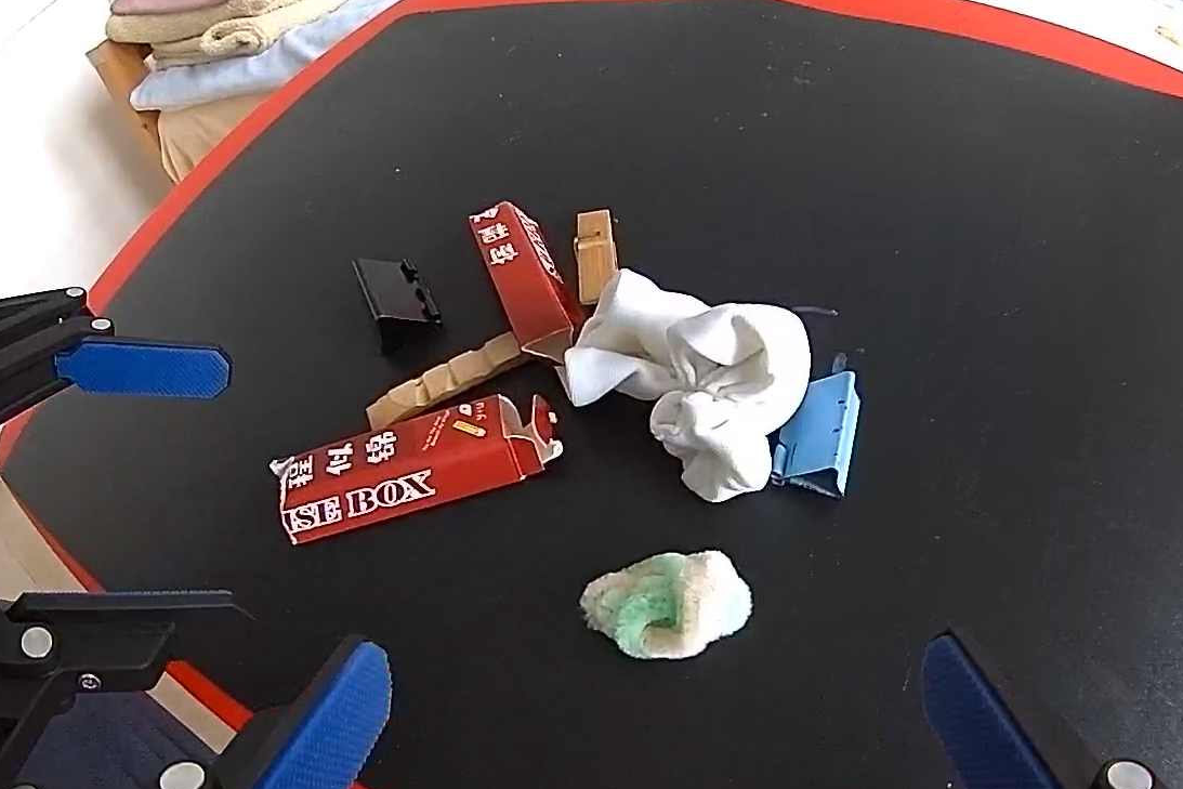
If this picture were projected onto a translucent screen, which side would the blue clip be on for someone watching from behind it: left or right? Answer: left
After the wrist spins the camera 360 degrees about its viewing axis, where does the blue clip appear, right or left? Answer: right
